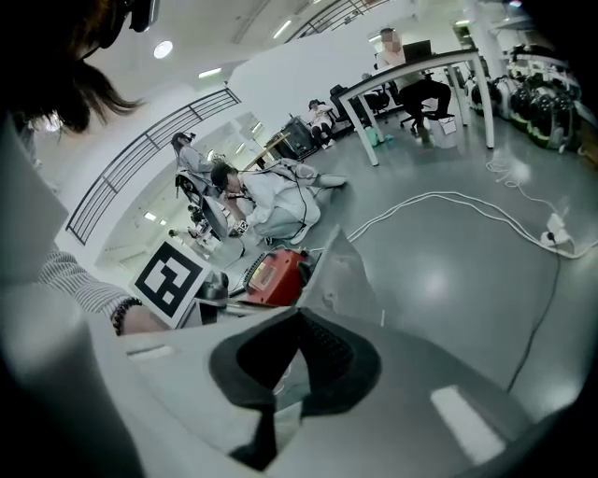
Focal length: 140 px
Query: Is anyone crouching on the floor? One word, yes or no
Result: Yes
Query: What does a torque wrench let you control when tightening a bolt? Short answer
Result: how much torque is applied
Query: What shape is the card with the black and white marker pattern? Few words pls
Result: roughly square
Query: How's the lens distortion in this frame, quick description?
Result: strong fisheye, dark corners
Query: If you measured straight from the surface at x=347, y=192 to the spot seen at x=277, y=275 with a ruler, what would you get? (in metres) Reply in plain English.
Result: The distance is about 1.128 m.
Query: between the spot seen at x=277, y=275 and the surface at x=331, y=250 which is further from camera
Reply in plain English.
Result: The spot seen at x=277, y=275 is further away.
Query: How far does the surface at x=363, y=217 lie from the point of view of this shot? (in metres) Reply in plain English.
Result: The surface at x=363, y=217 sits about 0.908 m away.
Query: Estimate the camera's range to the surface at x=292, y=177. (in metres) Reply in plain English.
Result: Roughly 0.999 m from the viewpoint.
